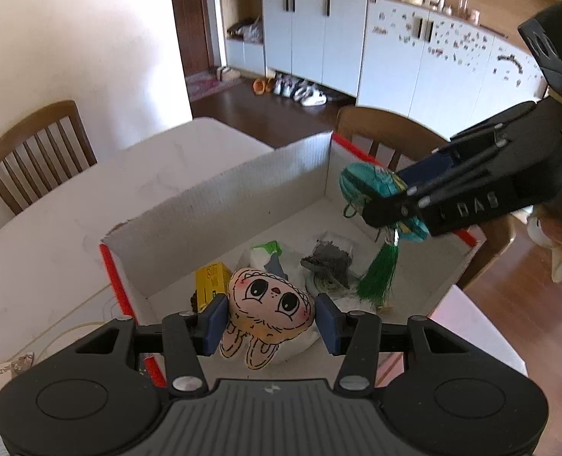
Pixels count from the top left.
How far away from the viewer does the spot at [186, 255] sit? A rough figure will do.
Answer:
Approx. 29 centimetres.
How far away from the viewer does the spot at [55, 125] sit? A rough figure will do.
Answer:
Approx. 77 centimetres.
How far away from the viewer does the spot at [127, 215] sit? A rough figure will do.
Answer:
Approx. 38 centimetres.
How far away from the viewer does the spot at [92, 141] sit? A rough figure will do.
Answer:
Approx. 98 centimetres.
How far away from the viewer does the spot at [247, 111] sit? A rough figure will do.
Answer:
Approx. 211 centimetres.
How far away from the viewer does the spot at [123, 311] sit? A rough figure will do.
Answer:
Approx. 18 centimetres.
